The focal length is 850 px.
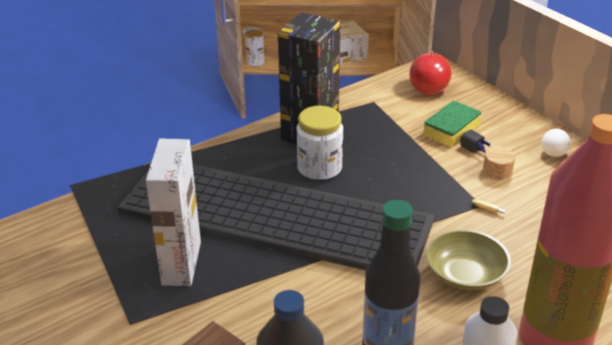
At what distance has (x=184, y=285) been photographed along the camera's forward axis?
111.3 cm

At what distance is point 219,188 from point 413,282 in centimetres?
42.7

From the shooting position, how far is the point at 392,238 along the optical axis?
0.883 meters

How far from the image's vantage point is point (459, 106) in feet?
4.625

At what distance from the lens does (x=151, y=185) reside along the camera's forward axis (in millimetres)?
1016

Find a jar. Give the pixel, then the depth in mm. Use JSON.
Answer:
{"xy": [320, 142], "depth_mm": 1247}

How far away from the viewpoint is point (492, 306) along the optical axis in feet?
3.007

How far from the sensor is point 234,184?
1.264 metres

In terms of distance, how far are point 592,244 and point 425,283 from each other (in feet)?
0.895

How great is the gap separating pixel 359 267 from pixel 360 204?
0.118 m

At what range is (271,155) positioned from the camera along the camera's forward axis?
53.07 inches

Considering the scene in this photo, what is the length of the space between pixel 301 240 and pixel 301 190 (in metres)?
0.110

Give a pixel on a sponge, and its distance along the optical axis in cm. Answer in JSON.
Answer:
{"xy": [451, 122], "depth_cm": 137.0}

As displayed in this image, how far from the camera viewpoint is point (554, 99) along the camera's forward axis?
1.406 m

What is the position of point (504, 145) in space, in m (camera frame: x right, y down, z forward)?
(0.316, -0.043, 1.368)

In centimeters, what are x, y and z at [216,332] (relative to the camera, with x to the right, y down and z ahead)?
(-10.2, 18.4, 98.0)

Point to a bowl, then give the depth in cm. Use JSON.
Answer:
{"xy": [468, 259], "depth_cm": 114.9}

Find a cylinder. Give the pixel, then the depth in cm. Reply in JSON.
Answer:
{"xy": [499, 162], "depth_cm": 127.8}
